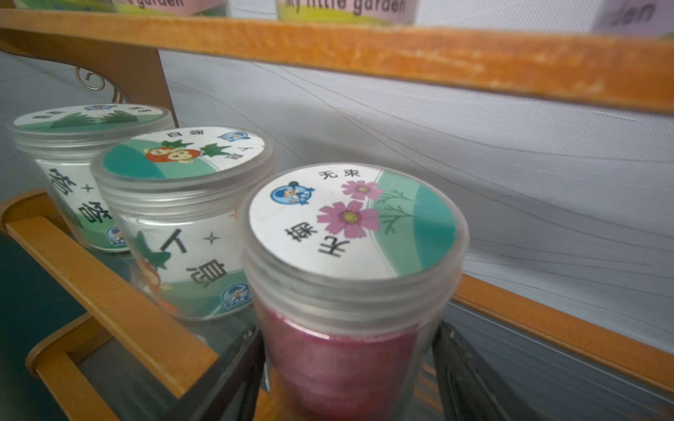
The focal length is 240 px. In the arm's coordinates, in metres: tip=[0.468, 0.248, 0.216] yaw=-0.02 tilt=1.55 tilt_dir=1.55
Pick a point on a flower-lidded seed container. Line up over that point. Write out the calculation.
Flower-lidded seed container: at (350, 225)
Where the gripper would land: (346, 339)
Error right in the image ≈ -0.003 m
Error up in the image ≈ 0.008 m
Image right, in the arm's axes = (cos(yaw), sin(yaw)) = (cos(-0.02), sin(-0.02)) = (1.000, -0.020)
Image up, in the arm's axes = (-sin(yaw), cos(yaw)) = (0.020, 1.000)
Move = error right * image right + error up * image up = -0.003 * (1.000, -0.020) + 0.008 * (0.020, 1.000) = (-0.003, 0.008) m
Goal = tip + move = (0.468, 0.248) + (-0.003, 0.008) = (0.465, 0.256) m
Length of the move = sqrt((-0.003)^2 + 0.008^2) = 0.009 m
Lined up before the move (within 0.02 m)? 0.009 < 0.02, so yes
